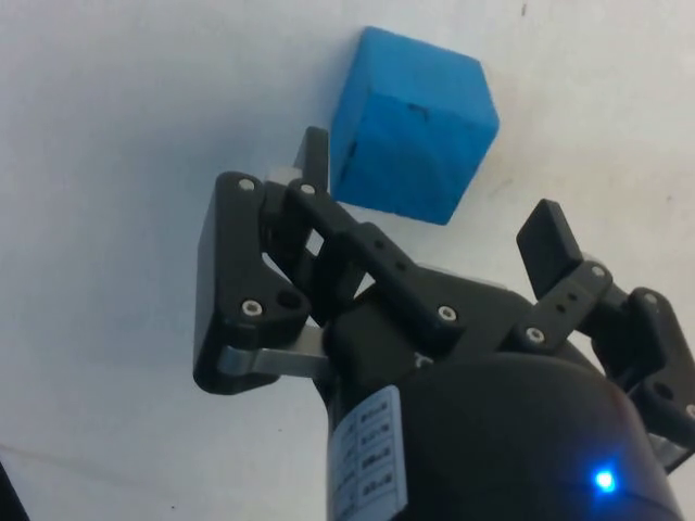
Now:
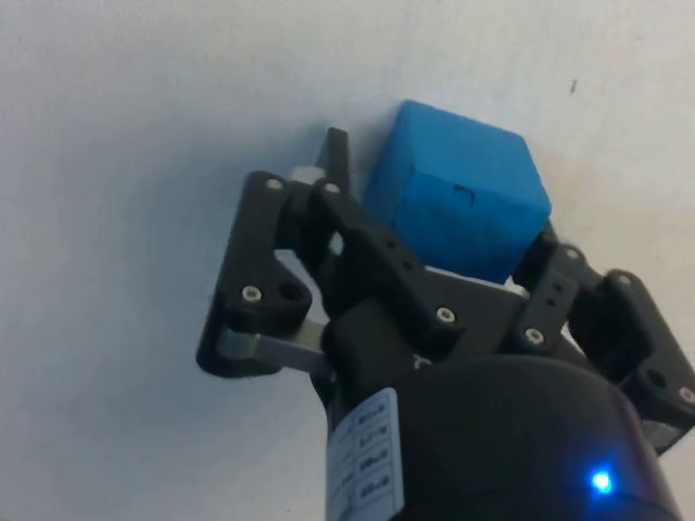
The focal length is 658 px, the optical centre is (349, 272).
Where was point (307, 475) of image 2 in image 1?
[290, 397]
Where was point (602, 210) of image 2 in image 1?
[555, 131]
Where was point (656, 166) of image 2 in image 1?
[605, 87]
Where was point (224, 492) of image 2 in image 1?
[212, 415]
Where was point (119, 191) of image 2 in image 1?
[96, 123]
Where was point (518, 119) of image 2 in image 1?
[473, 44]
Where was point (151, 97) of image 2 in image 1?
[121, 28]
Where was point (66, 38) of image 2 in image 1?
out of view
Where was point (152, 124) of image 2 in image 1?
[124, 55]
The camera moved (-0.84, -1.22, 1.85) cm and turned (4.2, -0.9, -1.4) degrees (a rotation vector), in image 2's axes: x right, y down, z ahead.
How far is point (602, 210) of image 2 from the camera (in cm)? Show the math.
Same point in image 1: (555, 131)
Lens distortion: small
Corrected for the turn = (555, 131) rotated by (-4.2, 0.9, 1.4) degrees = (567, 185)
Disparity in x = 567 - 602 = -35 px
Pixels from centre = 567 - 349 = 218 px
Depth = (focal length * move right - pixels from centre * move ahead) / disparity = (658 * (-0.84) - 218 * 1.85) / (-35) = (-552.72 - 403.3) / (-35) = -956.02 / (-35) = 27.3 cm
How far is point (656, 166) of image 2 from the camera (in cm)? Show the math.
Same point in image 1: (605, 87)
Lens distortion: small
Corrected for the turn = (605, 87) rotated by (-4.2, 0.9, 1.4) degrees = (616, 143)
Disparity in x = 616 - 656 = -40 px
Pixels from centre = 616 - 349 = 267 px
Depth = (focal length * move right - pixels from centre * move ahead) / disparity = (658 * (-0.84) - 267 * 1.85) / (-40) = (-552.72 - 493.95) / (-40) = -1046.67 / (-40) = 26.2 cm
